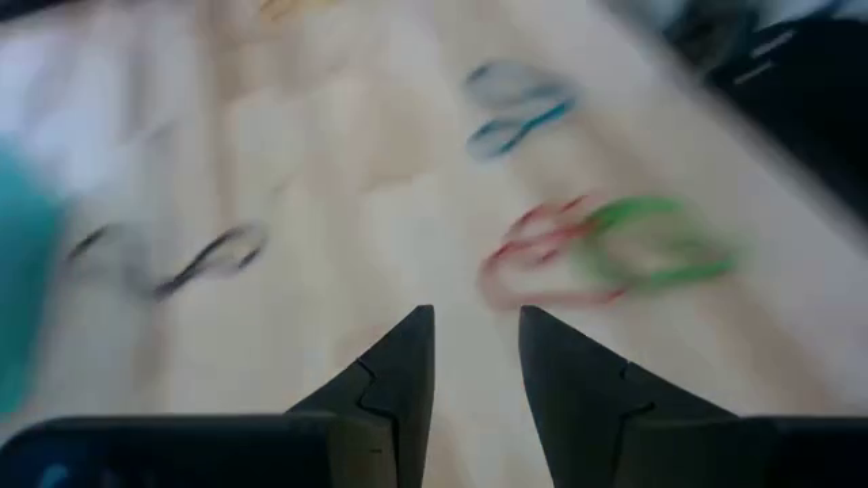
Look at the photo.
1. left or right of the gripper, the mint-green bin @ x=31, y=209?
Left.
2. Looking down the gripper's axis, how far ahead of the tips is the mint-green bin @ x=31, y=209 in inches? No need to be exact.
7 in.
